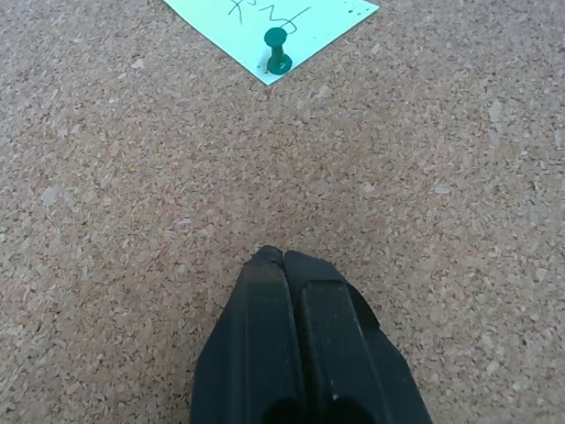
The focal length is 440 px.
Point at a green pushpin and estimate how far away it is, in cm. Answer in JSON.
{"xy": [280, 62], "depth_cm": 13.5}
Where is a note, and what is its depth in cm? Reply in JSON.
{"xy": [231, 2], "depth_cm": 15.4}
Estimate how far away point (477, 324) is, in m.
0.098
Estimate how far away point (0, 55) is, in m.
0.150
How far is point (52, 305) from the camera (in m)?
0.107
